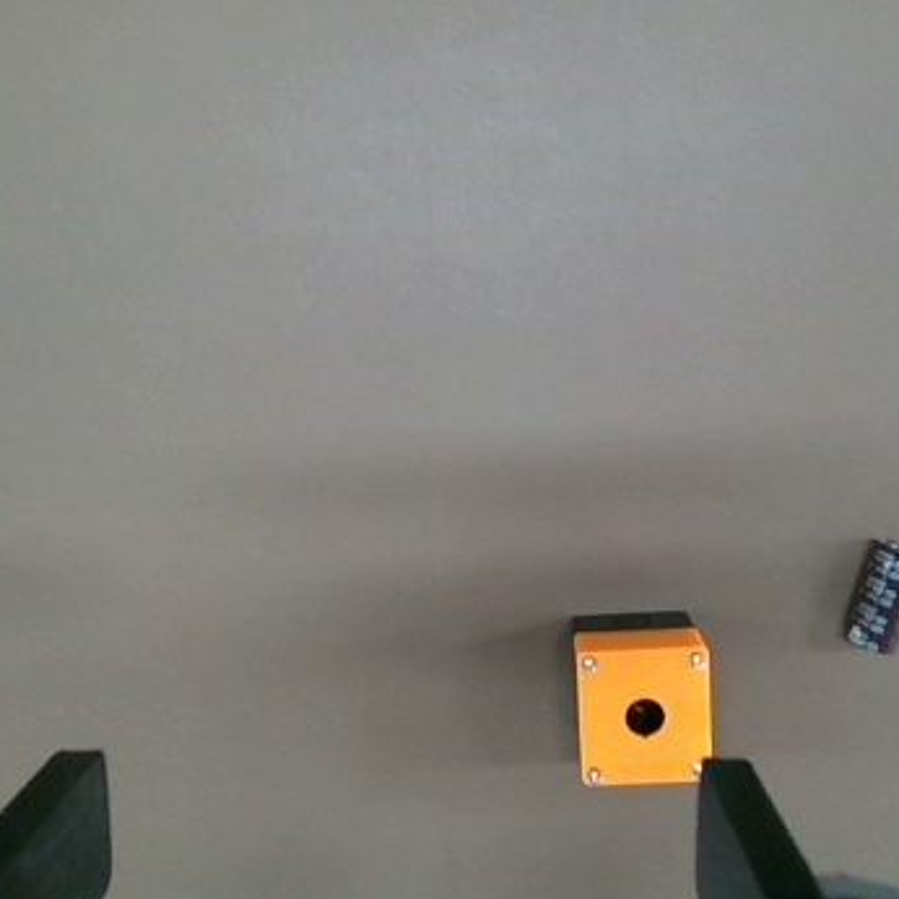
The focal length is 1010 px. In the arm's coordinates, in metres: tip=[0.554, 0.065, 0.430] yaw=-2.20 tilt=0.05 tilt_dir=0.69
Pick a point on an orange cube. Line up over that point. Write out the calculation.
Orange cube: at (643, 702)
Going straight down, the gripper lands at: (489, 442)
Error right in the image ≈ 0.085 m
Error up in the image ≈ -0.139 m
Image right, in the arm's axes = (cos(yaw), sin(yaw)) = (cos(-2.20), sin(-2.20)) = (-0.589, -0.808)
Image up, in the arm's axes = (-sin(yaw), cos(yaw)) = (0.808, -0.589)
Move = error right × image right + error up × image up = 0.085 × (-0.589, -0.808) + (-0.139) × (0.808, -0.589) = (-0.162, 0.013) m
New position = tip + move = (0.554, 0.065) + (-0.162, 0.013) = (0.392, 0.078) m
Length of the move = √((-0.162)² + 0.013²) = 0.163 m
Lined up already (within 0.02 m)? 0.163 ≥ 0.02, so no
